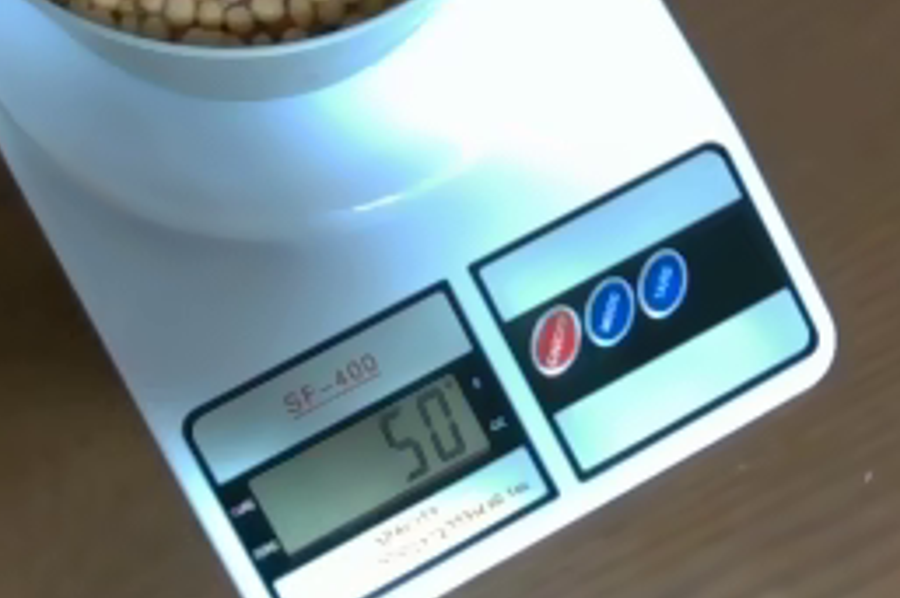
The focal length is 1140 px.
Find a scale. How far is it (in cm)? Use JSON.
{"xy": [442, 278], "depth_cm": 25.6}
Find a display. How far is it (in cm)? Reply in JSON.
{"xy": [418, 438], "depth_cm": 25.5}
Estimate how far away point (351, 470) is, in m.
0.253
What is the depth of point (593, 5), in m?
0.265
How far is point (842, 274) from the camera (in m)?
0.287
